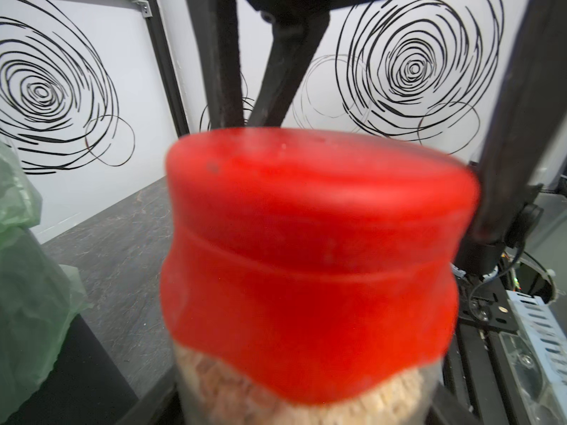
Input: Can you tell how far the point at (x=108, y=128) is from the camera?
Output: ~24.4 inches.
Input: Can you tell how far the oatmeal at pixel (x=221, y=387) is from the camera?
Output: ~1.9 inches.
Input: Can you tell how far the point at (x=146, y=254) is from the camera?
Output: ~17.4 inches.
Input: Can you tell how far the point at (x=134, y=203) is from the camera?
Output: ~23.9 inches.
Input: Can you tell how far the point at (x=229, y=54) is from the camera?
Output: ~2.9 inches.
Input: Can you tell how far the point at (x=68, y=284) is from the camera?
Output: ~6.2 inches.
